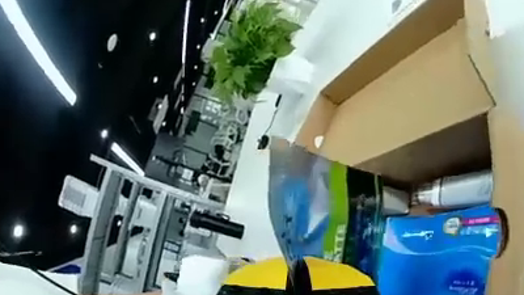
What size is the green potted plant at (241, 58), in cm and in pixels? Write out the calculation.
Physical size ≈ 33.2 cm
Endpoints: (216, 93), (280, 9)
Size in the image = √((280 - 216)² + (93 - 9)²) = 106 px
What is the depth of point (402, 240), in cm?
21.1
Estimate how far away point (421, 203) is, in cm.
27.2
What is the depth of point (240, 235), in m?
1.04
